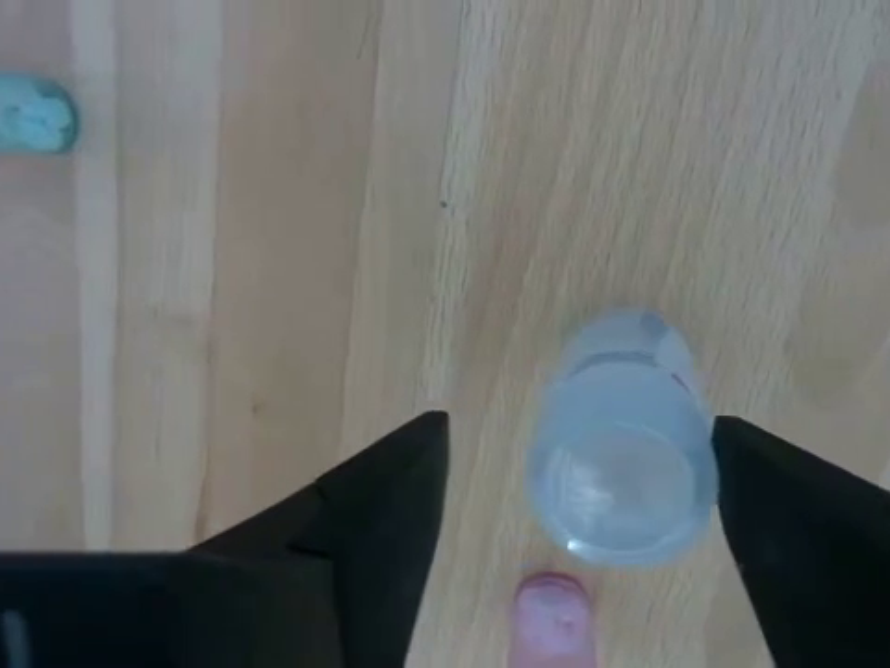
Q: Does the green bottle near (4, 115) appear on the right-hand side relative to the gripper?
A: No
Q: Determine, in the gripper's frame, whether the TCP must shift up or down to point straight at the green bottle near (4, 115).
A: Up
